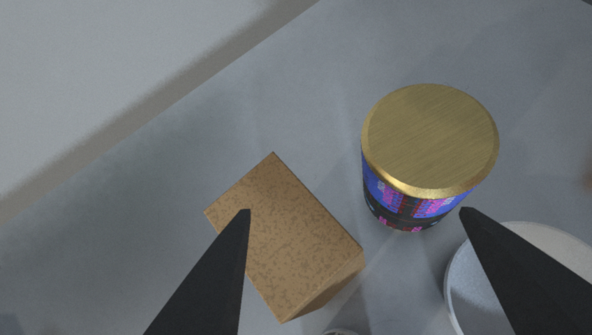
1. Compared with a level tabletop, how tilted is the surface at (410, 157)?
0°
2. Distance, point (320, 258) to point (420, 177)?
3 inches
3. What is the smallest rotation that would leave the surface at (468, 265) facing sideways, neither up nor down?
90°
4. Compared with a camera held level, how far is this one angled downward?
65°
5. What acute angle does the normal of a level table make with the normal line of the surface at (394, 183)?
44°
